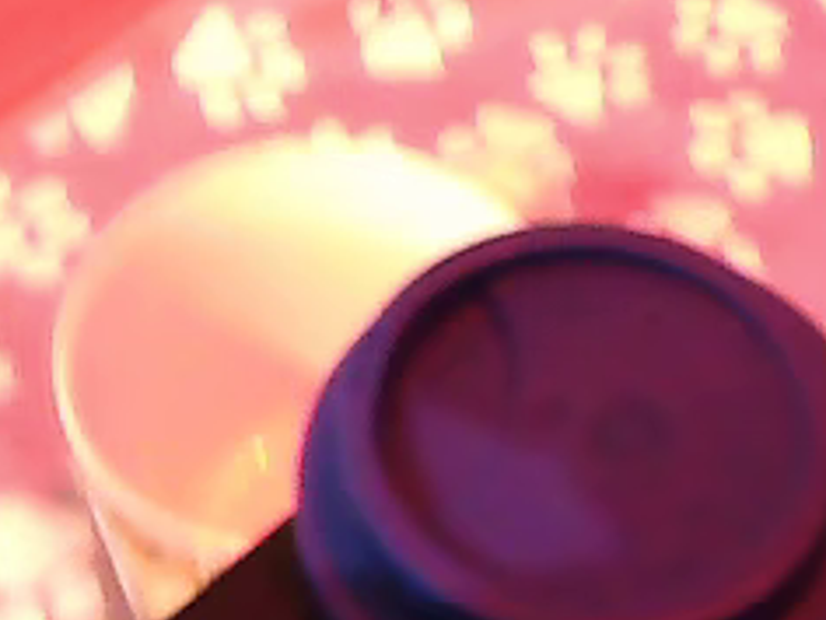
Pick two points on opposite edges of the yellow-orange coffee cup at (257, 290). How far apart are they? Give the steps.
Actual size ≈ 7.8 cm
Edges: (91, 504), (367, 150)
Apparent size = √((367 - 91)² + (504 - 150)²) = 449 px
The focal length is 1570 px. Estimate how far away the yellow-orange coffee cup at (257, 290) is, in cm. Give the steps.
Depth = focal length × actual size / apparent size = 1570 × 7.8 / 449 = 27.3 cm
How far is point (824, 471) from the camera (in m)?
0.085
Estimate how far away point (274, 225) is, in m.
0.286
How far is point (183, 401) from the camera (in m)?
0.293
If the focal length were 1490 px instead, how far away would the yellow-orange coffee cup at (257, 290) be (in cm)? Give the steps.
Depth = focal length × actual size / apparent size = 1490 × 7.8 / 449 = 25.9 cm
